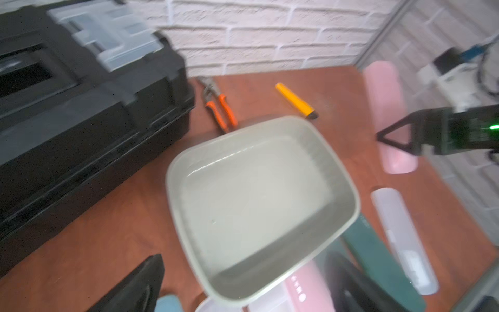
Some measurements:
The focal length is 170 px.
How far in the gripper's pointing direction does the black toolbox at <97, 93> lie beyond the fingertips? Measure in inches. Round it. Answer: Something like 6 inches.
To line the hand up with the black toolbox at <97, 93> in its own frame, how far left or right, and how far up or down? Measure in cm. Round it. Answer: Move 18 centimetres to the left and 6 centimetres up.
